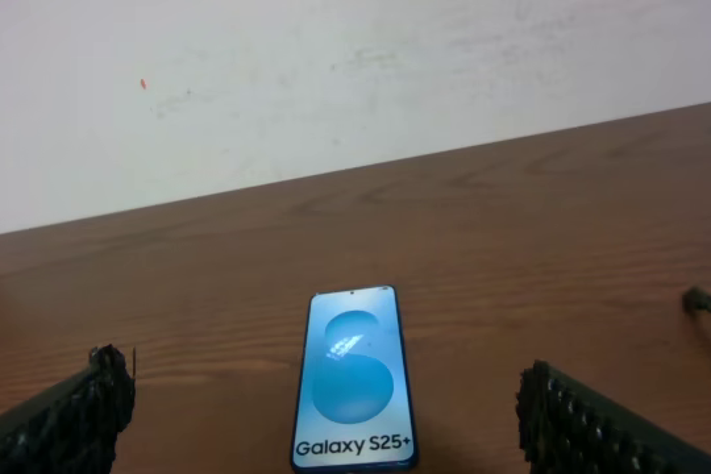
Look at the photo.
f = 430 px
> Would nudging the charger @ (702,306) a little to the right in the camera's view make the gap between the charger @ (702,306) and the gripper larger or smaller?
larger
> Is it untrue that the phone @ (352,375) is not left of the charger @ (702,306)?
yes
